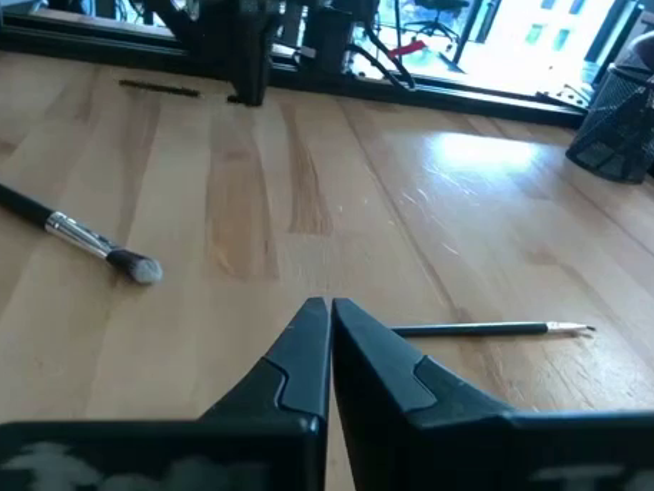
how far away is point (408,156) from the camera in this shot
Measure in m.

0.44

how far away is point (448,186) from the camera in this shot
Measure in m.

0.41

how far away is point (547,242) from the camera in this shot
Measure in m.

0.37

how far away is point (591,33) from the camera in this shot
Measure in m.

4.25

